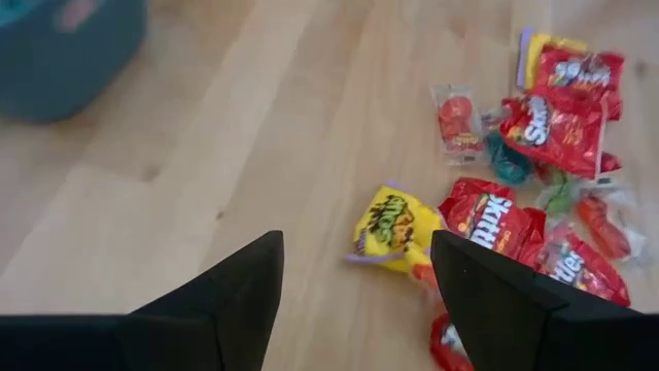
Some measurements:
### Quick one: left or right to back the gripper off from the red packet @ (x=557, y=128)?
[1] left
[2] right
[1]

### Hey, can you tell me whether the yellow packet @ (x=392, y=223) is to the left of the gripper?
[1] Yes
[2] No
[2]

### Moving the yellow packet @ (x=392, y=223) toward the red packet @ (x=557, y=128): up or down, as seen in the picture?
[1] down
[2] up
[2]

